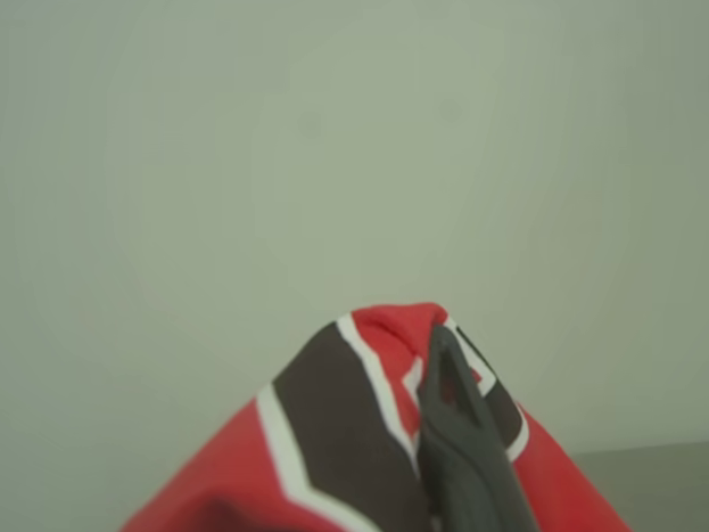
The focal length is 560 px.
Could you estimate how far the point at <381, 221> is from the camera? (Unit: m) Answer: 0.577 meters
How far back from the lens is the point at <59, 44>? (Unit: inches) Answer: 20.7 inches
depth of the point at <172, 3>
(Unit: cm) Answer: 52.9 centimeters
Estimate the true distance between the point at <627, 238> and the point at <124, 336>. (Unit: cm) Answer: 53.8 centimeters
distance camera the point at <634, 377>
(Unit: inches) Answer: 25.0 inches
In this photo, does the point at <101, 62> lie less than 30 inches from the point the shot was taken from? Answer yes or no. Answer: yes
